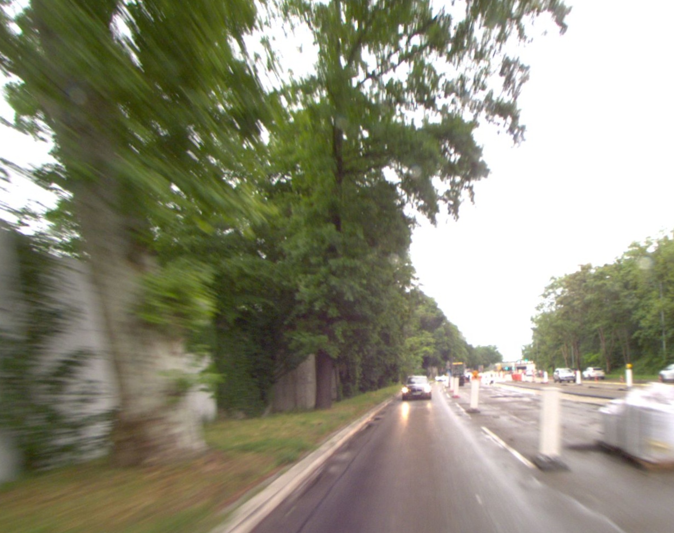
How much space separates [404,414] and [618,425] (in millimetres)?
13052

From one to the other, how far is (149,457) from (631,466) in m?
7.13

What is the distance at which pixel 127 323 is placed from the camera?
7.24 m

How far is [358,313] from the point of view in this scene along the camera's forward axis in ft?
63.9

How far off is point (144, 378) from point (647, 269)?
45614 millimetres

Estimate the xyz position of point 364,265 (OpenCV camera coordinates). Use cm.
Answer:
(113, 3, 1909)

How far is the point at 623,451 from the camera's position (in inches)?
294

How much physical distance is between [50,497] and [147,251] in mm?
3561

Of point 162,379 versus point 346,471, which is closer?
point 162,379

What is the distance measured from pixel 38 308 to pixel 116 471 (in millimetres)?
3572

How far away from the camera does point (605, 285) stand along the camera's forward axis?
176 ft

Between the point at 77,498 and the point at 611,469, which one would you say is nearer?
the point at 77,498

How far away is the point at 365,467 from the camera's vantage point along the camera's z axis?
848 cm

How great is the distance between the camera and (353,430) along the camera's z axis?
1310 cm

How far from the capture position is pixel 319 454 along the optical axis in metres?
9.29

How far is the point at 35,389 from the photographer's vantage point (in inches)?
342

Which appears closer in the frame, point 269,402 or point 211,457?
point 211,457

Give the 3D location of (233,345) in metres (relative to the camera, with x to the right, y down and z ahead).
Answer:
(-3.88, 3.12, 19.83)

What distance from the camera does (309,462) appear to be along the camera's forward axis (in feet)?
27.8

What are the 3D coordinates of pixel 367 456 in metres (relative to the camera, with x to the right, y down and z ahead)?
(0.62, 3.80, 9.50)

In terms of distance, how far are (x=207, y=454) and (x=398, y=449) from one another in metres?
3.98

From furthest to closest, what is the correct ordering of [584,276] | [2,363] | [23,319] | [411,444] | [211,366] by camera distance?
[584,276], [211,366], [411,444], [23,319], [2,363]

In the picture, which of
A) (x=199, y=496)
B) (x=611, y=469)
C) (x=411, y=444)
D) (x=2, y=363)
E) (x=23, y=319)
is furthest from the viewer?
(x=411, y=444)
